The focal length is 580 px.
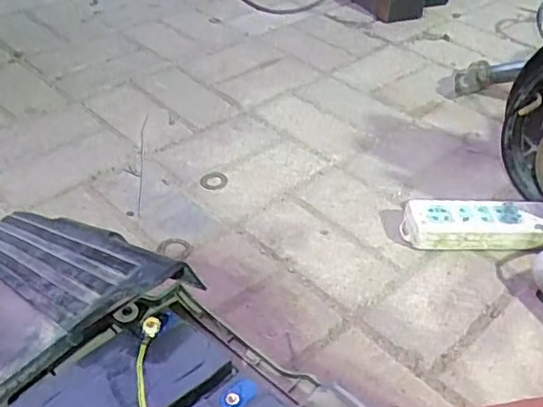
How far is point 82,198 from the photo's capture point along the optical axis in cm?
77.1

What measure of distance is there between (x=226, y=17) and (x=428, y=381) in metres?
0.909

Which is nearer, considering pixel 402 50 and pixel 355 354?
pixel 355 354

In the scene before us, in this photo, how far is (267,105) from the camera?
0.963 meters

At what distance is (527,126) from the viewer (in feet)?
2.386

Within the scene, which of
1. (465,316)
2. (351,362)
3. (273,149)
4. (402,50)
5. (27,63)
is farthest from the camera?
(402,50)

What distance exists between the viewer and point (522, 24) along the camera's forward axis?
1439 millimetres

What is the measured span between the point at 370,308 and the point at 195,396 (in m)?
0.329

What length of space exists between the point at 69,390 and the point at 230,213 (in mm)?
425

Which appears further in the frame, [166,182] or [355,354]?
[166,182]

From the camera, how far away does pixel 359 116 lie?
97.1 centimetres

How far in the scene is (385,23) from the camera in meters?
1.317

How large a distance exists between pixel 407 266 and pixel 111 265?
0.399 meters

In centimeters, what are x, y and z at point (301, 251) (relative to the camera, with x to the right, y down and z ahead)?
(3.7, 5.9, 71.6)

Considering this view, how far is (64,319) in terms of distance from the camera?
0.390 metres

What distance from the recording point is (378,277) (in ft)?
2.274

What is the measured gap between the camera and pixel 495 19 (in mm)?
1428

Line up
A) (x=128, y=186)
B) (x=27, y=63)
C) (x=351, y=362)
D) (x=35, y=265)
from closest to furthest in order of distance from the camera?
(x=35, y=265)
(x=351, y=362)
(x=128, y=186)
(x=27, y=63)

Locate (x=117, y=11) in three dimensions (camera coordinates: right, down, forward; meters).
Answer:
(-0.325, -0.406, 1.226)

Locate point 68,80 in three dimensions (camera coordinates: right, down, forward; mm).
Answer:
(-352, -213, 1004)

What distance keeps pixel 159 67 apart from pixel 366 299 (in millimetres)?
611

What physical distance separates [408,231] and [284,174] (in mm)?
203

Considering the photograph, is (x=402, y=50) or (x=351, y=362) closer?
(x=351, y=362)
